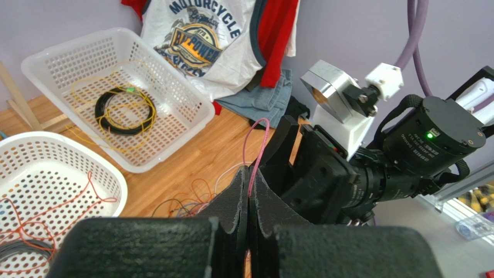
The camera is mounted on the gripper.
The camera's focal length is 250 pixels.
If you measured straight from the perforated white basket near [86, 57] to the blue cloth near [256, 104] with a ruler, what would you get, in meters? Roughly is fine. 0.46 meters
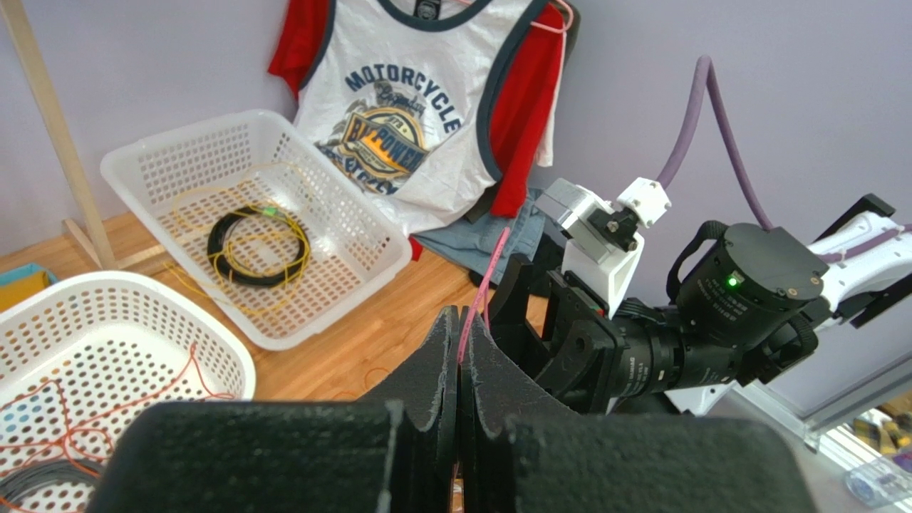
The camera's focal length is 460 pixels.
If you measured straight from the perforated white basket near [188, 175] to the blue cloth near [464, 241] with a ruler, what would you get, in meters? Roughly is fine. 0.44 meters
